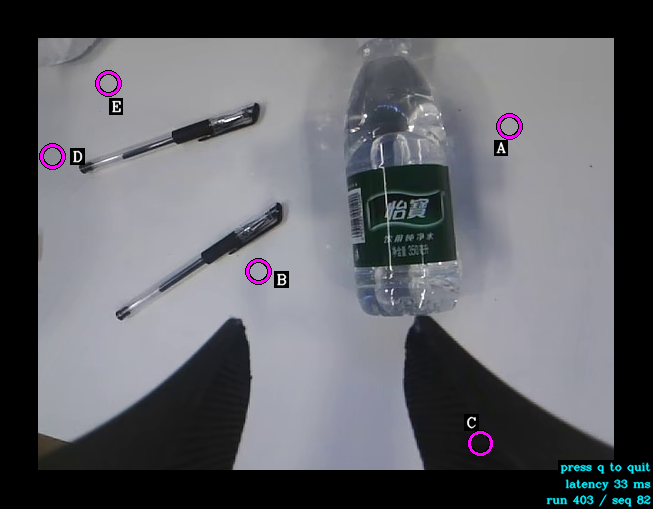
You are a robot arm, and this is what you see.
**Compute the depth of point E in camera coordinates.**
342 millimetres

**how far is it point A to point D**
342 millimetres

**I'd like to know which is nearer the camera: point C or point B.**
point C

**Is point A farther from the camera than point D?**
no

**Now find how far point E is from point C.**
370 millimetres

